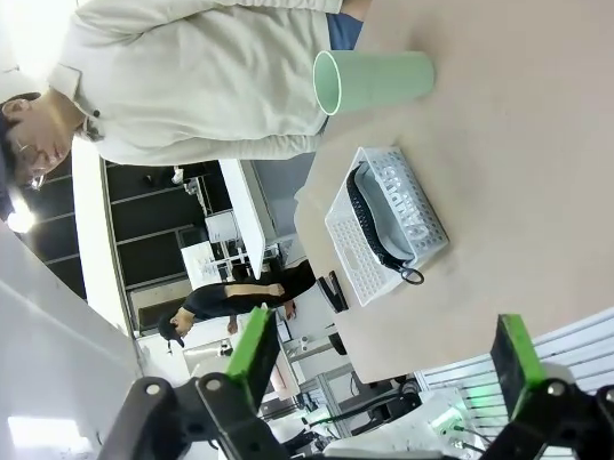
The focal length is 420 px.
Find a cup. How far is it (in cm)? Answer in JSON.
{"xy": [373, 82], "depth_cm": 48.6}
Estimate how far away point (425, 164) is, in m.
0.62
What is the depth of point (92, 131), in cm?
75.1
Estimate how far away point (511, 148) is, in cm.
46.5
